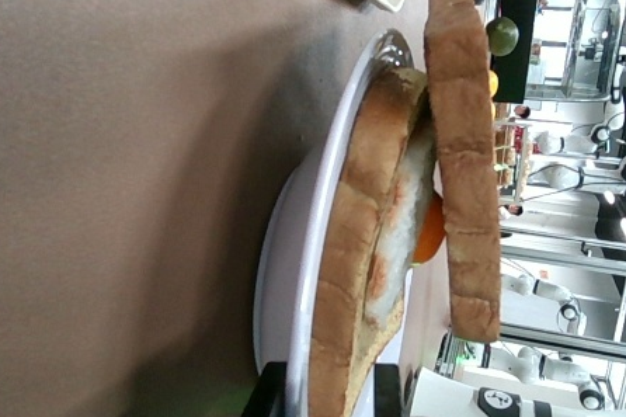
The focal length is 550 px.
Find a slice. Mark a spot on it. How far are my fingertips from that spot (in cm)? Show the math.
Where the fingertips would meet: at (332, 412), depth ≈ 16.4 cm
Slice: at (456, 54), depth ≈ 16.2 cm
Ahead = object depth - fingertip depth = 16.2 - 16.4 = -0.2 cm
Right of the fingertips ≈ 3.7 cm
Down from the fingertips ≈ -10.8 cm
Straight-line distance = √(ahead² + right² + down²) = √((-0.2)² + 3.7² + (-10.8)²) = 11.4 cm
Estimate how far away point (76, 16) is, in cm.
10.1
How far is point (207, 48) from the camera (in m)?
0.14
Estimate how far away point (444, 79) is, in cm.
16.4
